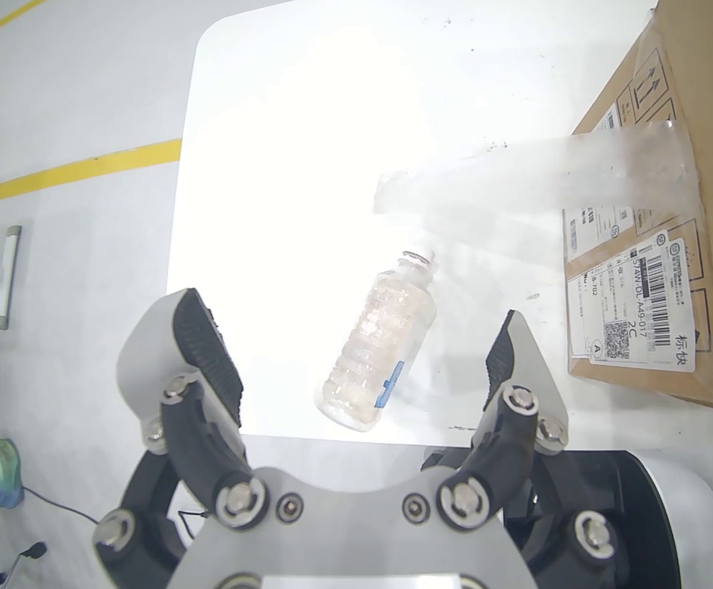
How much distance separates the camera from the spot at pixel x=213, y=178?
39.0 cm
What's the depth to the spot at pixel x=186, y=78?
120.7 cm
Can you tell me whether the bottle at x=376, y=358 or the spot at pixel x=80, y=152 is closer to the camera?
The bottle at x=376, y=358
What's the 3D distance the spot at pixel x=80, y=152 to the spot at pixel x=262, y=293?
157.8 cm
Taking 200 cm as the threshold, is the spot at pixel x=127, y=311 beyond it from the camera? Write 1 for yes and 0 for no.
0
